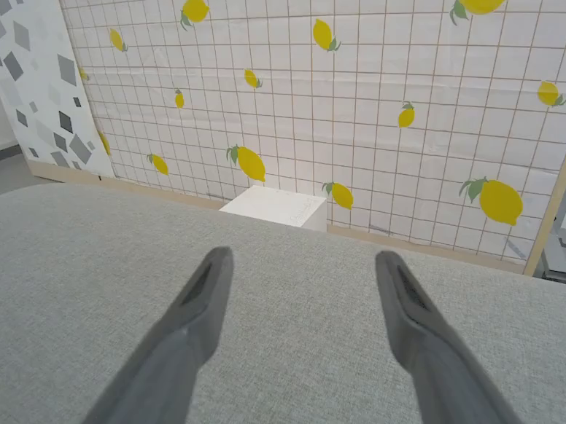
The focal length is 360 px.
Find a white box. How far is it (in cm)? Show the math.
Pixel: (276, 209)
Opposite edges: (235, 198), (326, 215)
Size in the image = √((326 − 235)² + (215 − 198)²) = 93 px
Actual size ≈ 23.5 cm
Depth = focal length × actual size / size in the image = 360 × 23.5 / 93 = 91.0 cm
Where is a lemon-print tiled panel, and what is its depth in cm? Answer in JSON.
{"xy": [335, 74], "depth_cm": 74.0}
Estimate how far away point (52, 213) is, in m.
0.405
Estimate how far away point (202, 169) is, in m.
1.036
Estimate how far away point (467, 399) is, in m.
0.065
